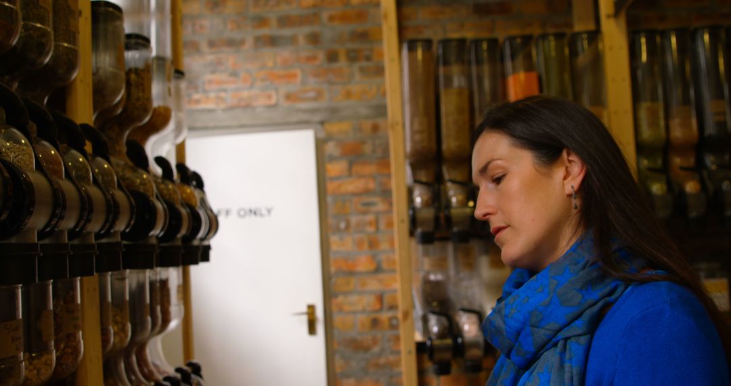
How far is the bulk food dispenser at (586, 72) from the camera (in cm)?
235.5
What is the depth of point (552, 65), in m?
2.359
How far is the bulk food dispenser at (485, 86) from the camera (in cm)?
239.8
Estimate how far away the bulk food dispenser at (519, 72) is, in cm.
237.1
